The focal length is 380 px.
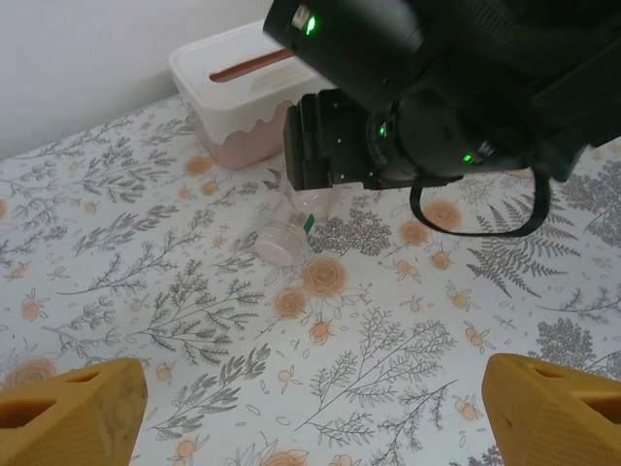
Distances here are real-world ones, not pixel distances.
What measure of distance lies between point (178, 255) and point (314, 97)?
0.701 ft

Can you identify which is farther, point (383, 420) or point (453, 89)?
point (383, 420)

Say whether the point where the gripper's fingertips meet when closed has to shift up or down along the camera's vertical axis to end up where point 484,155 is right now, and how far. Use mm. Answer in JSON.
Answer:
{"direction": "up", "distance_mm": 67}

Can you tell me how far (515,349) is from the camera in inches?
13.00

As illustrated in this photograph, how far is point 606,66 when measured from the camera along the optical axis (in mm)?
113

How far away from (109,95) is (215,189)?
0.741ft

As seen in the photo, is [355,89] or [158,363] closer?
[355,89]

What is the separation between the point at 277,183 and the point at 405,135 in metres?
0.250

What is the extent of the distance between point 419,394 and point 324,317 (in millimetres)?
100

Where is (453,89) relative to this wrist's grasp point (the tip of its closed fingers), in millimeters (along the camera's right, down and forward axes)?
(55, -90, 54)

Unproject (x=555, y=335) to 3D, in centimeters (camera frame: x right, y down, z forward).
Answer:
(22.2, 9.1, 33.8)

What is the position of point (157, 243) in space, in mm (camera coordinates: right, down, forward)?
(-150, 10, 384)

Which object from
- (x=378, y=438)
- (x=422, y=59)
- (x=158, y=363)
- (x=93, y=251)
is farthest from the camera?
(x=93, y=251)

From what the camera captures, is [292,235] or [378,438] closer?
[378,438]

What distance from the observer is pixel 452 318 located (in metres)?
0.345

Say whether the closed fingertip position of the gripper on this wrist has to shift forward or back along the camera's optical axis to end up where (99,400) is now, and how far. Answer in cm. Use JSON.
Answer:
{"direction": "back", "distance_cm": 1.8}

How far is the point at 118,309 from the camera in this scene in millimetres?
345

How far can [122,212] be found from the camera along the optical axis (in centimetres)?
40.4

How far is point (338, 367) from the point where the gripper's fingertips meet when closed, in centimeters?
24.1

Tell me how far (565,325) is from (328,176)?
0.262m

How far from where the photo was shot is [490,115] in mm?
150

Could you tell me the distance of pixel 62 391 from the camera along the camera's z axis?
7.3cm

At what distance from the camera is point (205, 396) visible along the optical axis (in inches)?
12.07

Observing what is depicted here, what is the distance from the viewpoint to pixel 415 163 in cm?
19.8

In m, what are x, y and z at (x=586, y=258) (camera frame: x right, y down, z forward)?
(0.282, 0.026, 0.381)

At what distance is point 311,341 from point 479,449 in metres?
0.152

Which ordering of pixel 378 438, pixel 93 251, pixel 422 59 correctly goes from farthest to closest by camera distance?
pixel 93 251
pixel 378 438
pixel 422 59
